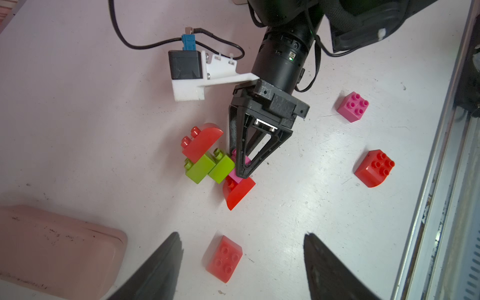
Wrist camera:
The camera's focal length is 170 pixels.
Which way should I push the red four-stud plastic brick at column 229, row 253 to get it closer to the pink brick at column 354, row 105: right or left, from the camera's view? right
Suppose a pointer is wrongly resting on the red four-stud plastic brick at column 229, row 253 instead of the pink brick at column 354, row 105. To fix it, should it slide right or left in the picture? right
